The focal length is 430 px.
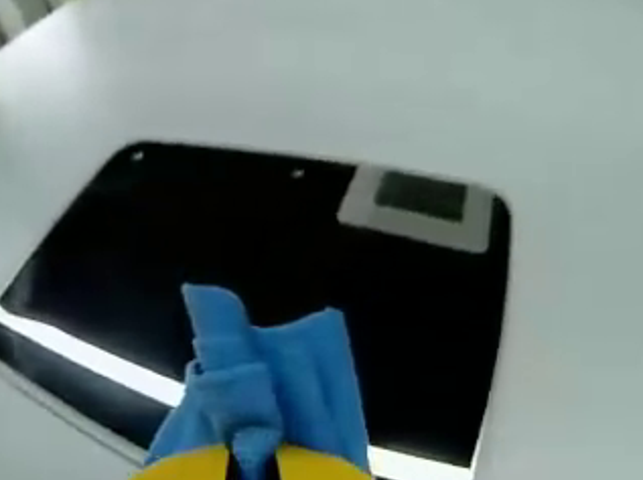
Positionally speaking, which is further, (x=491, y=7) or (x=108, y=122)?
(x=491, y=7)

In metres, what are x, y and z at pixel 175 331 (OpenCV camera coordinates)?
(-0.057, 0.037, 0.160)

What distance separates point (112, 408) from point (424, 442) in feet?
0.374

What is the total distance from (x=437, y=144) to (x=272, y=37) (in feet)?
0.677

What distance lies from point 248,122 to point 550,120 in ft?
0.650

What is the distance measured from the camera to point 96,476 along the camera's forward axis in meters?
0.124

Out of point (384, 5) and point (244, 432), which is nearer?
point (244, 432)

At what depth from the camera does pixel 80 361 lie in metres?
0.152

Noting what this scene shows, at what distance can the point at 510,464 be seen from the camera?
0.399ft

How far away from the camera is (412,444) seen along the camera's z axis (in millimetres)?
126

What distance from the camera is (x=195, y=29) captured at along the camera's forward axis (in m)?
0.400

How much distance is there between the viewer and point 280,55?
324mm

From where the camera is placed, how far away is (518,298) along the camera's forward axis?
16.4cm

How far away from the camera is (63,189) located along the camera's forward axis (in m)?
0.240

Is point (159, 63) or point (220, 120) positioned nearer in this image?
point (220, 120)

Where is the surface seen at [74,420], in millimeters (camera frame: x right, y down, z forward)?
(-95, 72, 137)

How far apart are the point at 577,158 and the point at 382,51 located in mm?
171

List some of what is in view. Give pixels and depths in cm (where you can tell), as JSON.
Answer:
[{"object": "blue cloth", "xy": [260, 369], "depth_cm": 11.3}, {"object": "mirror", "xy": [230, 237]}]
